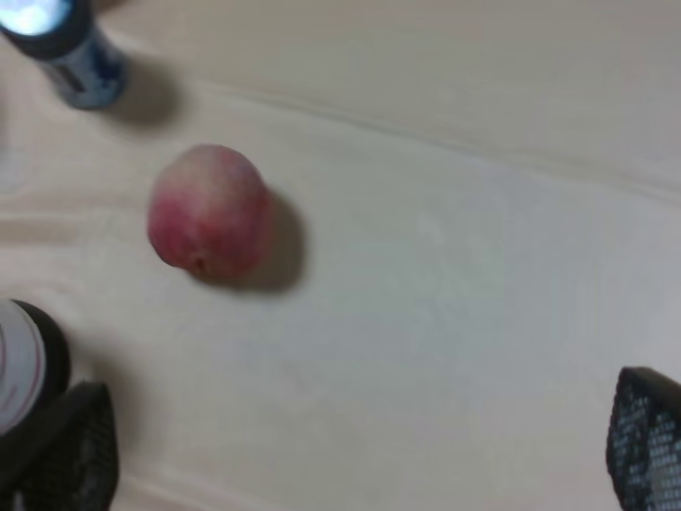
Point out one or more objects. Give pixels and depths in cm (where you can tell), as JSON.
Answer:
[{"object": "bottle", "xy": [63, 49], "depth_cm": 34.3}, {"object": "mesh cup", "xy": [27, 362]}]

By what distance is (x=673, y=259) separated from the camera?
39.3cm

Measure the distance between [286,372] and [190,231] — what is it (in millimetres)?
102

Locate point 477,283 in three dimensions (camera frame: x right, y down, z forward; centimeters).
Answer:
(8.4, 1.5, 38.8)

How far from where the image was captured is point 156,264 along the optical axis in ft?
1.274

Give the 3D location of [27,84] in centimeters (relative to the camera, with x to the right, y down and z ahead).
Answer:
(-20.0, -11.2, 41.6)

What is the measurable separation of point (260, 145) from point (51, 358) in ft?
0.573

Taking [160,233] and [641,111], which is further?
[641,111]

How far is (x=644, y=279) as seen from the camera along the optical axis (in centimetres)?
38.9

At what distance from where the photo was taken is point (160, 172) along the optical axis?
15.87 inches

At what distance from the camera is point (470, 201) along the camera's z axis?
40.1 centimetres

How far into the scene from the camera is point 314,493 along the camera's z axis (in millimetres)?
358

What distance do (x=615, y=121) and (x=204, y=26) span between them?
0.275 meters

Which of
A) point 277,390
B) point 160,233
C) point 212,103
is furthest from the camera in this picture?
point 212,103

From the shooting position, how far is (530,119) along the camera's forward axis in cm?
41.5

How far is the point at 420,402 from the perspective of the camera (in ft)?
1.214

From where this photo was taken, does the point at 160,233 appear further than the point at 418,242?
No

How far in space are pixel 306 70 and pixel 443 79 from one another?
0.089 metres
